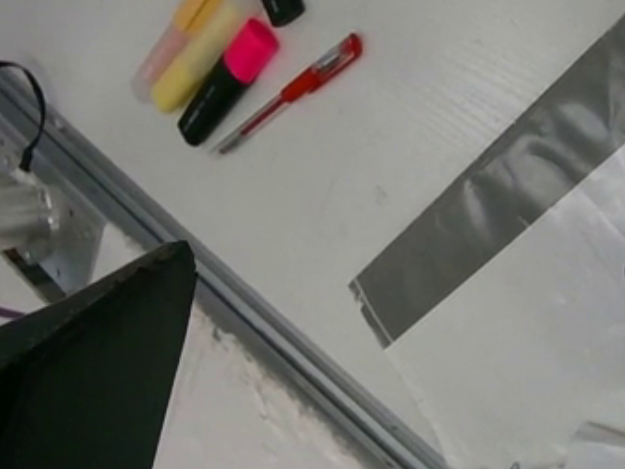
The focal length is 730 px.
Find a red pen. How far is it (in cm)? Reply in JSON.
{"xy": [348, 50], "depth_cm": 41.0}
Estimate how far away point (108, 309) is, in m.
0.109
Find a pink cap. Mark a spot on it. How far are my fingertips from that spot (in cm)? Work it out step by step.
Where the fingertips would meet: pixel (408, 261), depth ≈ 14.9 cm
Pink cap: pixel (250, 50), depth ≈ 44.4 cm
Forward = object depth − fingertip depth = 44.4 − 14.9 = 29.5 cm
Right of the fingertips ≈ -10.0 cm
Down from the fingertips ≈ -8.2 cm
Straight-line distance = √(forward² + right² + down²) = √(29.5² + (-10.0)² + (-8.2)²) = 32.2 cm
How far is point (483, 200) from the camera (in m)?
0.367
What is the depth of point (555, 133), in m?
0.341
